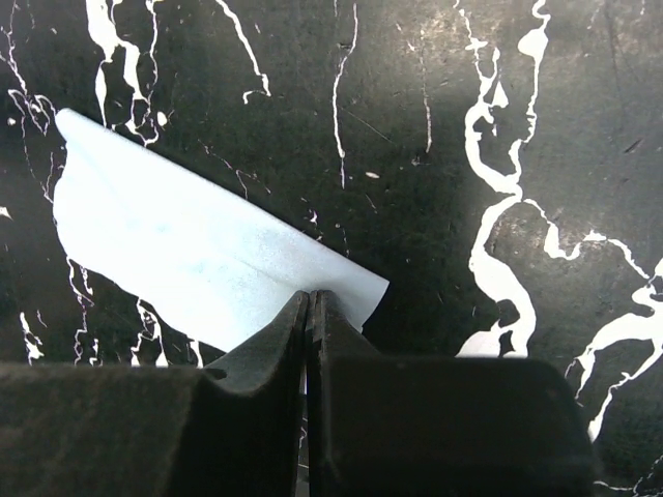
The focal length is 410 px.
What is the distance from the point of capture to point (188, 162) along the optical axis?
0.150 meters

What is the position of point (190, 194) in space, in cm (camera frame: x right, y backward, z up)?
(-5.3, -15.2, 2.2)

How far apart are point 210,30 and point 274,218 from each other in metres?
0.065

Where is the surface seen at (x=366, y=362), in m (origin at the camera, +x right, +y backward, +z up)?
(0.003, -0.034, -0.009)

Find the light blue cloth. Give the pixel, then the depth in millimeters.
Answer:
(188, 250), 161 millimeters

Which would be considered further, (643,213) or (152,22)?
(152,22)

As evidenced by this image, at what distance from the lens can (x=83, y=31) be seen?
0.144 metres

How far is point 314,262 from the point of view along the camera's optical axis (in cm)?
14.8

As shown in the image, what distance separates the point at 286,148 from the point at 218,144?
0.085ft

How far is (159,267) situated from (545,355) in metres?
0.150

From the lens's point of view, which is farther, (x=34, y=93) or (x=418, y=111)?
(x=34, y=93)

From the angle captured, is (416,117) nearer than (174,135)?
Yes

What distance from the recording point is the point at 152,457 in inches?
1.15

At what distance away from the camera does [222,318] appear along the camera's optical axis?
0.168 metres

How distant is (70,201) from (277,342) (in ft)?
0.427

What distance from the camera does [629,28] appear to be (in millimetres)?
104

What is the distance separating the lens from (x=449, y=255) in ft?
0.443

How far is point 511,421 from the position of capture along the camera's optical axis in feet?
0.102
